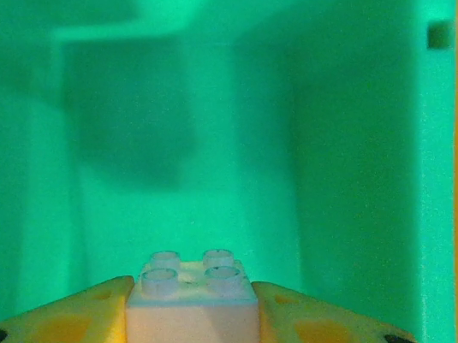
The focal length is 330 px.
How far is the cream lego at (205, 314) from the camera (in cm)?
7.6
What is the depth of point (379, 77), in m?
0.092
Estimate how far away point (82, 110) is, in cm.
14.7
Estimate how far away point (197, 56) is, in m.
0.147
